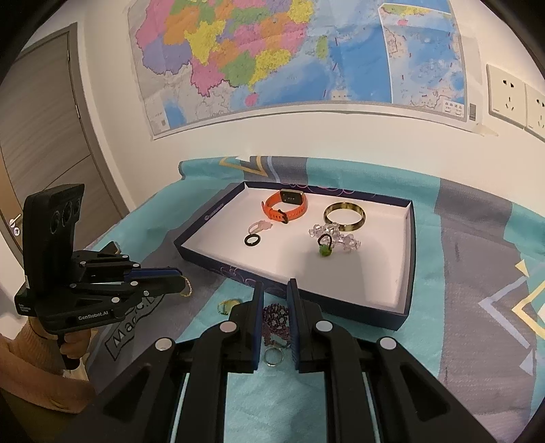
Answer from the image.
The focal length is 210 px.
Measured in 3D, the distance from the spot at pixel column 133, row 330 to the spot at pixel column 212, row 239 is 0.180 meters.
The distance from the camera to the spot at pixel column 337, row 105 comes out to 0.297 meters.
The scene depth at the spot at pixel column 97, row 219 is 1.041 meters.
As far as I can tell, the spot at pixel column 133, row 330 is 0.201 meters from the camera.
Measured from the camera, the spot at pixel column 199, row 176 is 0.570 meters away.
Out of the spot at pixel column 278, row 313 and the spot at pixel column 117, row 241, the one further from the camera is the spot at pixel column 117, row 241.
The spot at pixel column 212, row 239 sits 0.311 meters from the camera.
